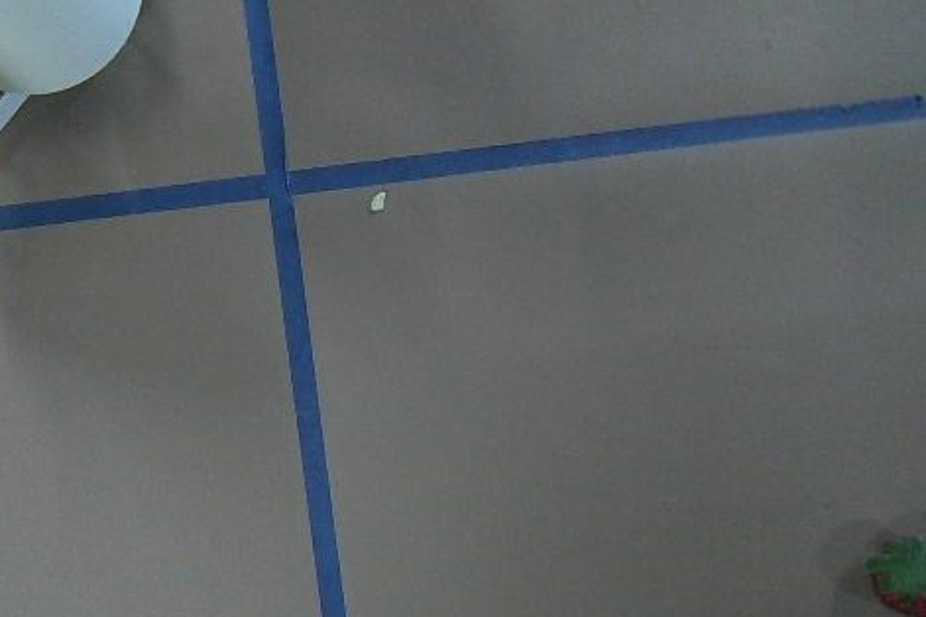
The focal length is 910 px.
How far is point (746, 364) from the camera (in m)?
0.372
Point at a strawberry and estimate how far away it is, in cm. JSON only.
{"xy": [915, 570], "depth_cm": 35.2}
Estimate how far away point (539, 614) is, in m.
0.372
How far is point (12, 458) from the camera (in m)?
0.365
